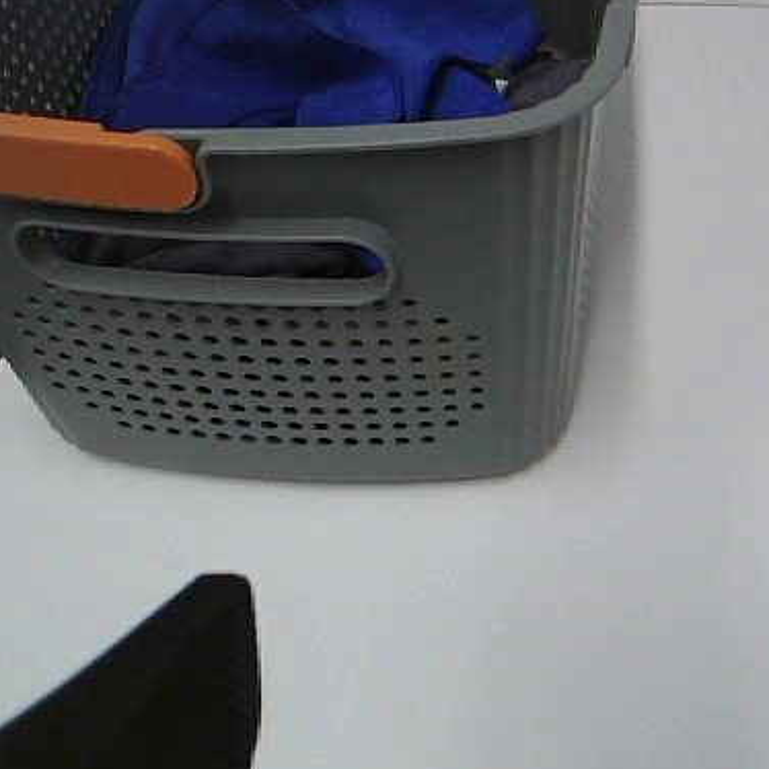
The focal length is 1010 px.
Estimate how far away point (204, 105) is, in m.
0.47
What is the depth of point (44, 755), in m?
0.08
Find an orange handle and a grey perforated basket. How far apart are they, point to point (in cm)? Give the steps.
Orange handle: pixel (33, 155), depth ~ 28.4 cm
Grey perforated basket: pixel (309, 342), depth ~ 35.2 cm
Offset across the image ~ 7.9 cm
Depth offset = 35.2 - 28.4 = 6.8 cm
Total distance = sqrt(offset across the image**2 + depth offset**2) = sqrt(7.9**2 + 6.8**2) = 10.4 cm
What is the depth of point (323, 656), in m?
0.38
